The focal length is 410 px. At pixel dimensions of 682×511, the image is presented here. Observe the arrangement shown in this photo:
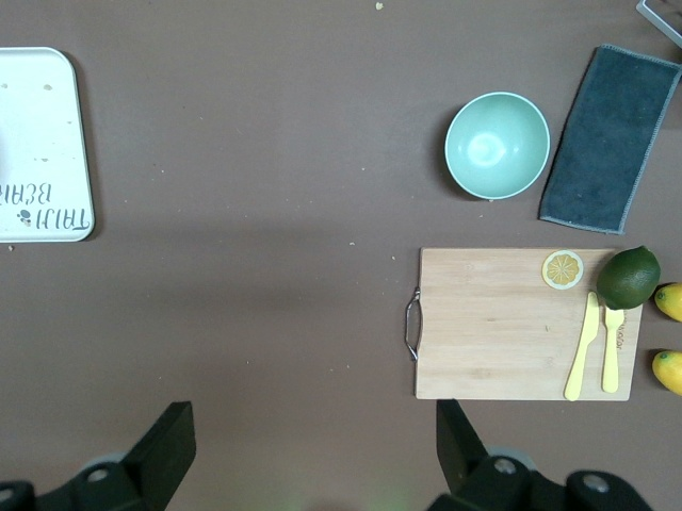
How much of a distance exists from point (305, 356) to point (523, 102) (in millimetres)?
468

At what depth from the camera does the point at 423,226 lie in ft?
1.959

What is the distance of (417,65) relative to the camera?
556mm

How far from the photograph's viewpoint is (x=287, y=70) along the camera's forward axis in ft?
1.839

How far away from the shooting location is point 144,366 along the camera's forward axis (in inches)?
25.49

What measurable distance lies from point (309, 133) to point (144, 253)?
30.3cm

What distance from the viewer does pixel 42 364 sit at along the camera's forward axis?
0.648 meters

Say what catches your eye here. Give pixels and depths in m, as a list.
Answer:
- tray [44,138]: 0.583 m

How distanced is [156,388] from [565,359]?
0.638 meters

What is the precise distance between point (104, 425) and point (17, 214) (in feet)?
1.171

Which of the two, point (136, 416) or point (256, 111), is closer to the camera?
point (256, 111)

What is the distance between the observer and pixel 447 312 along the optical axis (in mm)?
608

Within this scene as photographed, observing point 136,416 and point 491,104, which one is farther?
point 136,416

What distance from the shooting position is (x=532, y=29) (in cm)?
54.5

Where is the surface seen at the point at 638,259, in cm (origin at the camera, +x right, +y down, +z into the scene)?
(38.7, 0.3, 53.5)

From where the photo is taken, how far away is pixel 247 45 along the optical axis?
1.823 ft

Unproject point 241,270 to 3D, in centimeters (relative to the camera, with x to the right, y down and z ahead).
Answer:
(-15.2, 2.1, 61.5)

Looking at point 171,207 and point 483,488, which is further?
point 171,207
